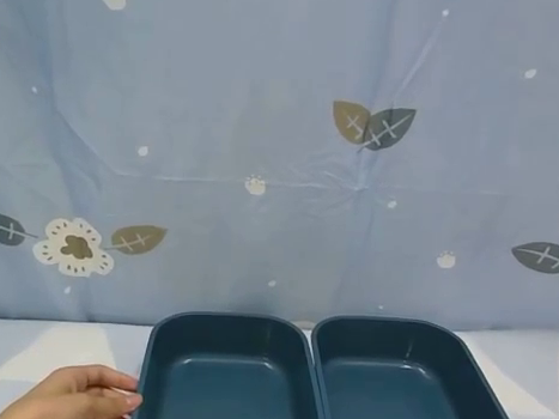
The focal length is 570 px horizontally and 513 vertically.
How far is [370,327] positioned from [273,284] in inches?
4.92

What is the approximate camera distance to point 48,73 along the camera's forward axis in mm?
522

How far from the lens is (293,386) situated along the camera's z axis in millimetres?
586

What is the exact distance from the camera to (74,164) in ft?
1.864

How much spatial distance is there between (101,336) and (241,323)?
0.181 m

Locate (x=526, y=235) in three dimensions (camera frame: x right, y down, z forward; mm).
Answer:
(270, 33, 656)

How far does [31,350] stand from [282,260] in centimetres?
31.1

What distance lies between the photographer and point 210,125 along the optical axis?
1.816ft

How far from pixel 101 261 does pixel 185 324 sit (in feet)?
0.431

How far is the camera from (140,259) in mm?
644

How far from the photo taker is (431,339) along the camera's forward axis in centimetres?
63.8

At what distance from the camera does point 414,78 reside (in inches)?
21.96

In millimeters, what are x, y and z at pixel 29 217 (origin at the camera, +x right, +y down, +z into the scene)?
(-277, 10, 600)

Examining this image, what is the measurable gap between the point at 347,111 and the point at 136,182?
226mm

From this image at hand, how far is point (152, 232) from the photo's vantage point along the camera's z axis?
618 mm

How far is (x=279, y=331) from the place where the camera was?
60.6cm

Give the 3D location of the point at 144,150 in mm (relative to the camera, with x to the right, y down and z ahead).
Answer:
(-135, -66, 559)
